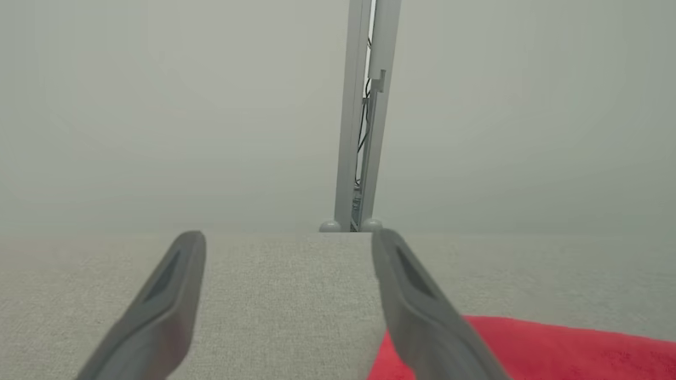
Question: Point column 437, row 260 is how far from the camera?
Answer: Close to 0.415 meters.

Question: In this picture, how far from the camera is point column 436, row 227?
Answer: 0.816 meters or so.

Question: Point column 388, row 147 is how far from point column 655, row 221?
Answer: roughly 0.556 meters

